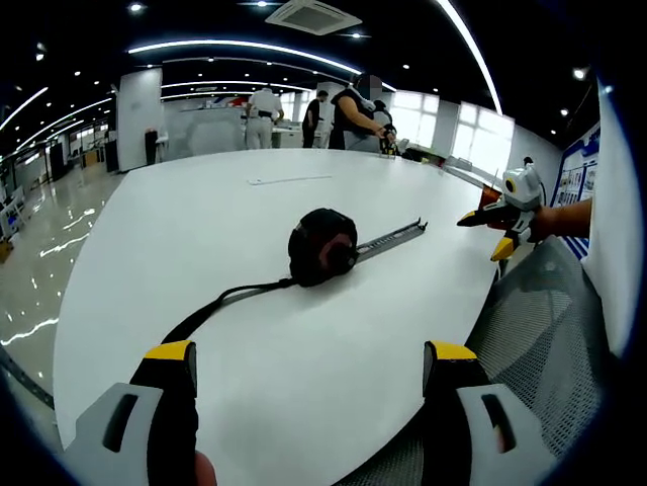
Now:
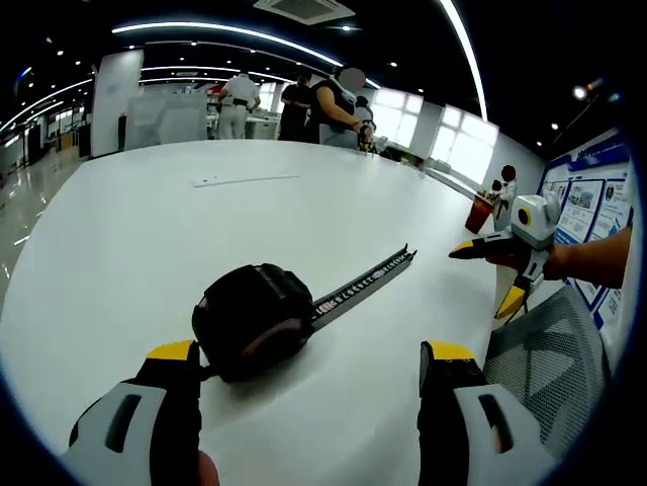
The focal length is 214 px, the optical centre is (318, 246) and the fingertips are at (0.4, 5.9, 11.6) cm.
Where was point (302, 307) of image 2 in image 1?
[353, 230]
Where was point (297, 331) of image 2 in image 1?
[348, 249]
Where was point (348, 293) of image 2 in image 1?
[377, 243]
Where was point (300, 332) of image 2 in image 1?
[350, 252]
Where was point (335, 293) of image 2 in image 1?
[368, 243]
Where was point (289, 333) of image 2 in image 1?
[344, 249]
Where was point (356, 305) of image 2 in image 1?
[383, 252]
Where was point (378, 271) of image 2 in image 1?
[398, 233]
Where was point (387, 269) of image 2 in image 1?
[404, 233]
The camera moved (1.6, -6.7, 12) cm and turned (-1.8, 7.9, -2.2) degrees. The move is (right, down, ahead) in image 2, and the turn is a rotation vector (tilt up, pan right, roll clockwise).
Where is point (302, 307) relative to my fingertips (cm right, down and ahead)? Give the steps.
In image 1: (353, 230)
Lens distortion: small
Without the rotation = (353, 230) rotated by (1.8, -7.9, 2.2) degrees = (324, 224)
Parallax in y = 224 − 307 = -83 px
Pixels from centre = 224 − 246 = -22 px
Depth = (focal length × move down − pixels from centre × move ahead) ÷ parallax = (214 × (-6.7) − (-22) × 12) ÷ (-83) = (-1433.8 − (-264)) ÷ (-83) = -1169.8 ÷ (-83) = 14.1 cm
Right of the camera = (x − centre x) × depth ÷ focal length = (302 − 318) × 14.1 ÷ 214 = -1.1 cm
Down from the camera = (y − centre y) × depth ÷ focal length = (307 − 246) × 14.1 ÷ 214 = 4.0 cm
From the fingertips = (right, down, depth) − fingertips = (-1.1, 4.0, 14.1) − (0.4, 5.9, 11.6) = (-1.5, -1.9, 2.5) cm
Between the fingers? no
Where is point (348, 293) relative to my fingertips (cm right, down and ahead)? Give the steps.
In image 1: (377, 243)
Lens distortion: small
Without the rotation = (377, 243) rotated by (1.8, -7.9, 2.2) degrees = (346, 238)
Parallax in y = 238 − 293 = -55 px
Pixels from centre = 238 − 246 = -8 px
Depth = (focal length × move down − pixels from centre × move ahead) ÷ parallax = (214 × (-6.7) − (-8) × 12) ÷ (-55) = (-1433.8 − (-96)) ÷ (-55) = -1337.8 ÷ (-55) = 24.3 cm
Right of the camera = (x − centre x) × depth ÷ focal length = (348 − 318) × 24.3 ÷ 214 = 3.4 cm
Down from the camera = (y − centre y) × depth ÷ focal length = (293 − 246) × 24.3 ÷ 214 = 5.3 cm
From the fingertips = (right, down, depth) − fingertips = (3.4, 5.3, 24.3) − (0.4, 5.9, 11.6) = (3.0, -0.6, 12.7) cm
Between the fingers? no
